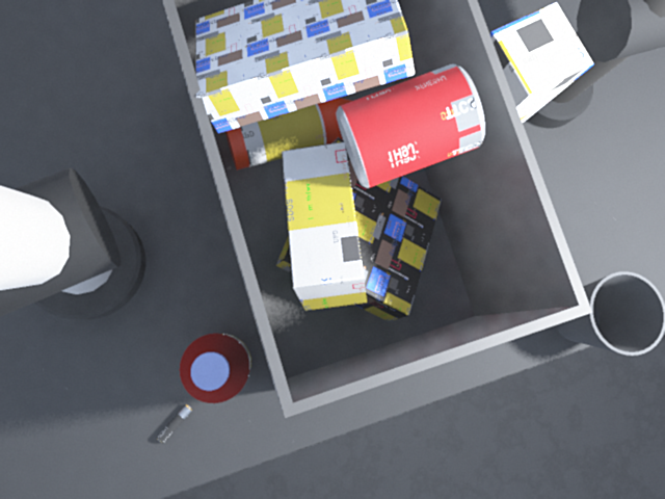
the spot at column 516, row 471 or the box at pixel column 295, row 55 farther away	The spot at column 516, row 471.
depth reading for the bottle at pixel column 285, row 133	59 cm.
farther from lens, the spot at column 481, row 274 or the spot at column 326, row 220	The spot at column 481, row 274.
